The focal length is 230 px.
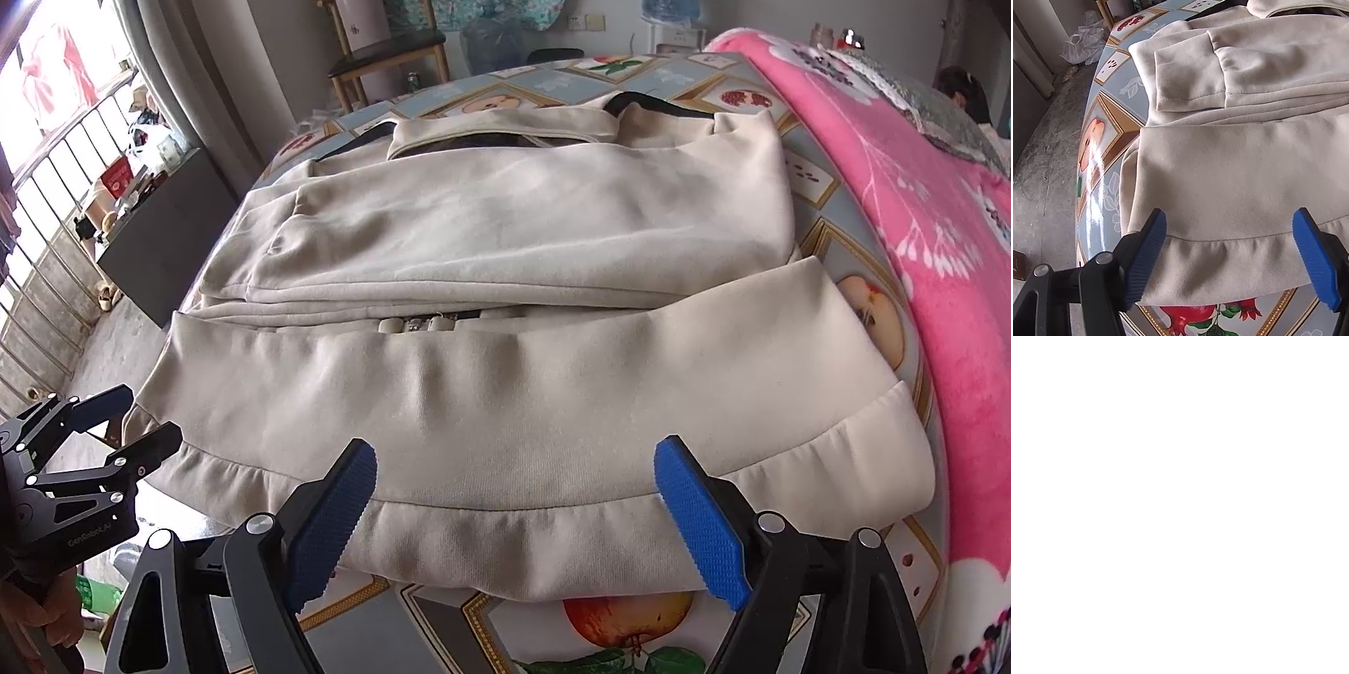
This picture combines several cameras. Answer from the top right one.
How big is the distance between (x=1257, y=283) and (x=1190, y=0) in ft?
1.59

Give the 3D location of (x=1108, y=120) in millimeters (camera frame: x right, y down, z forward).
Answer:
(-86, -53, 257)

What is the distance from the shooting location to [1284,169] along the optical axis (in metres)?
0.15

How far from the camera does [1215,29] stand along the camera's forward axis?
0.778 ft

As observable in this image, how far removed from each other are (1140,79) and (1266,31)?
16.6 centimetres

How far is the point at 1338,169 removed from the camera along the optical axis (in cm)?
13.8

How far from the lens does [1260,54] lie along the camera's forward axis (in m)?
0.20

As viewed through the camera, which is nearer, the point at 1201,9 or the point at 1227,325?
the point at 1227,325

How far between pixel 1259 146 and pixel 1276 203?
46 mm

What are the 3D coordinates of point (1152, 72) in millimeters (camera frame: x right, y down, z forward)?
(-35, -104, 239)

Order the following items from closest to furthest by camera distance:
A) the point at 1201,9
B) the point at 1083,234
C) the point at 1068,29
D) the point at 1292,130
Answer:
the point at 1292,130, the point at 1083,234, the point at 1201,9, the point at 1068,29

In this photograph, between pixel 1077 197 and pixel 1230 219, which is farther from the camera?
pixel 1077 197

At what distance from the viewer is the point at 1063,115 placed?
110.3 centimetres

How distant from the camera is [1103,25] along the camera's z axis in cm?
121.8

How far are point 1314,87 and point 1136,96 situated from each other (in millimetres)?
191

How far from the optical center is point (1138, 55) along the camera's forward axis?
0.27 meters

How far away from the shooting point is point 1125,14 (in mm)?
1380

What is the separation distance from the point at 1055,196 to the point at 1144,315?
87.5 cm

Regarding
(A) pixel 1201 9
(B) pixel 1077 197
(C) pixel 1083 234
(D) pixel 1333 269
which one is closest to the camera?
(D) pixel 1333 269

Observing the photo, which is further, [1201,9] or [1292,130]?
[1201,9]

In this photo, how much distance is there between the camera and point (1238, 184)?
15.9 centimetres

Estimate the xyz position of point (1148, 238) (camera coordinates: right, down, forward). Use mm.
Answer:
(-15, 31, 100)

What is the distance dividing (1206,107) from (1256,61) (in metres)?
0.07
